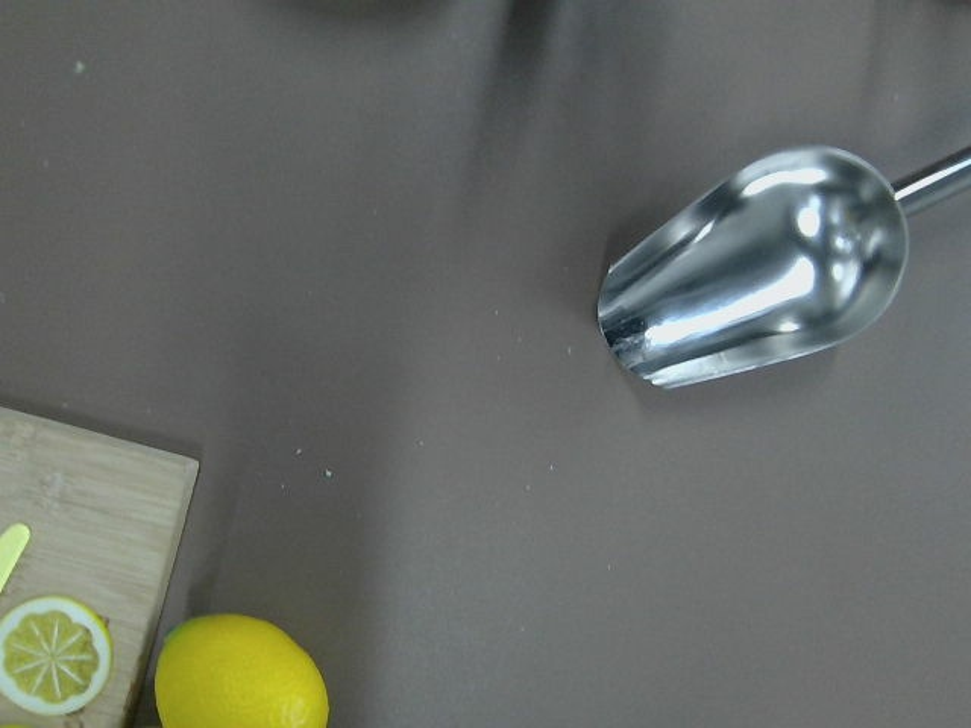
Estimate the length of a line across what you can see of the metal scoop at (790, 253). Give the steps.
Physical size: about 16.6 cm
Edges: (597, 318), (921, 210)
Size in pixels = sqrt((921 - 597)^2 + (318 - 210)^2) = 342 px
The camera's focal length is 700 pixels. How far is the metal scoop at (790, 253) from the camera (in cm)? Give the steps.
Depth = focal length * physical size / size in pixels = 700 * 16.6 / 342 = 34.0 cm
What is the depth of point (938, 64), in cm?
38.3
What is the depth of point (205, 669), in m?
0.319
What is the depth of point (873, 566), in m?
0.384
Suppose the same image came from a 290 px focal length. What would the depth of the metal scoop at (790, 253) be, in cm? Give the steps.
Depth = focal length * physical size / size in pixels = 290 * 16.6 / 342 = 14.1 cm
